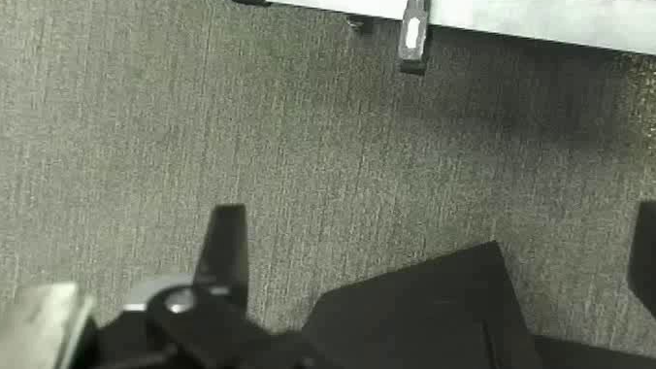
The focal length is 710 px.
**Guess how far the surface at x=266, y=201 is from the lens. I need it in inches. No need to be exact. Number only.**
54

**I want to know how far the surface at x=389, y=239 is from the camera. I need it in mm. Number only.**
1329

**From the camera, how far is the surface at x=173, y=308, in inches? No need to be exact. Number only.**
4

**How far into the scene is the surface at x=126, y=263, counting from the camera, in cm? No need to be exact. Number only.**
144

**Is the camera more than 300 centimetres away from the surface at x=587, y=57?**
No

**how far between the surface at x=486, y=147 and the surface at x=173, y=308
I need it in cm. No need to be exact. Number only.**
120

